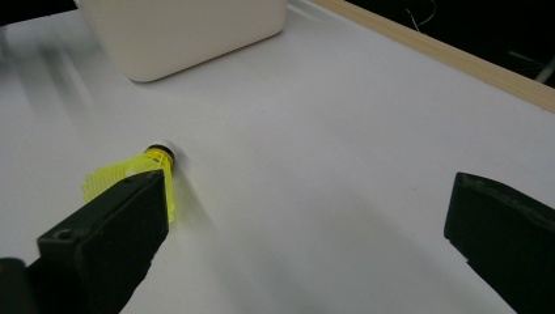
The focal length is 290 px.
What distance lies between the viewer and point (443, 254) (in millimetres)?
208

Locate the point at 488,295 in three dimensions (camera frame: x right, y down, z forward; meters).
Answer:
(0.143, 0.093, 0.190)

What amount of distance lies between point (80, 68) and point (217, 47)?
0.184 metres

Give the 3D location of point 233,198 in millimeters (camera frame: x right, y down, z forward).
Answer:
(-37, 35, 243)

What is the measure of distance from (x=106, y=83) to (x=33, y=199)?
168mm

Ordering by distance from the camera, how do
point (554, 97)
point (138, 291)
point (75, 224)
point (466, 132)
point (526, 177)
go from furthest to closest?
point (554, 97)
point (466, 132)
point (526, 177)
point (138, 291)
point (75, 224)

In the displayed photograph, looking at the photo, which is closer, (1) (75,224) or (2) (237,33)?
(1) (75,224)

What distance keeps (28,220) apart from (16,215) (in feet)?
0.042

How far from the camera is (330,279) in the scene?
0.650 feet

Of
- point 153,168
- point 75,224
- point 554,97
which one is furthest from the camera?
point 554,97

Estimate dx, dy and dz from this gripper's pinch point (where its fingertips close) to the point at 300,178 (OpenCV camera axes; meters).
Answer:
(0.012, 0.013, 0.143)

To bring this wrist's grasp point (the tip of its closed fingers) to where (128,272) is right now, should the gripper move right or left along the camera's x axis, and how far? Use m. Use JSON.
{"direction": "left", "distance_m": 0.043}

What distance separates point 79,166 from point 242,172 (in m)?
0.155

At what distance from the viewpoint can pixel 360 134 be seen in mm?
291

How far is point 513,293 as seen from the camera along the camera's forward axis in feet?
0.223

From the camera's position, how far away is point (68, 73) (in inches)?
14.24

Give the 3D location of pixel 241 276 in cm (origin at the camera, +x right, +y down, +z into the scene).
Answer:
(-2.5, 8.5, 20.1)

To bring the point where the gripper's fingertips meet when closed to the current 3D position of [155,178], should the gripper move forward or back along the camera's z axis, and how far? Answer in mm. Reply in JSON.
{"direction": "back", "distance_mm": 37}

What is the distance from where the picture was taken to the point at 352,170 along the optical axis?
25.9cm

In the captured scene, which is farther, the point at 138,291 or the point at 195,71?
the point at 195,71

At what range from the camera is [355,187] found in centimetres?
24.7

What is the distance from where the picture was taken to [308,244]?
0.706 feet

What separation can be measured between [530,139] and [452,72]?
123mm

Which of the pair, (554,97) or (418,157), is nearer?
(418,157)

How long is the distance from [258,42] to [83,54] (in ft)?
0.801

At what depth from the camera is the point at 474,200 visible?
0.076 meters

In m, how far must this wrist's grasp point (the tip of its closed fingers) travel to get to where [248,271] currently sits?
0.121
